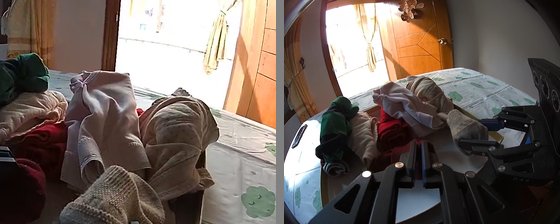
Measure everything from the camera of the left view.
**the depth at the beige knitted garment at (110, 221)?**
approximately 89 millimeters

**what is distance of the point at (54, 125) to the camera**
approximately 194 millimeters

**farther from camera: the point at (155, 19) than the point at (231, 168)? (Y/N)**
Y

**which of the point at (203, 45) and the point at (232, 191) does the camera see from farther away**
the point at (203, 45)

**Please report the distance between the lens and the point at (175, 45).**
approximately 2635 millimeters

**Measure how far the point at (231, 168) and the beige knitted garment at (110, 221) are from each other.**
approximately 204 millimeters

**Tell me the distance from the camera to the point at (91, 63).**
approximately 1186 millimeters

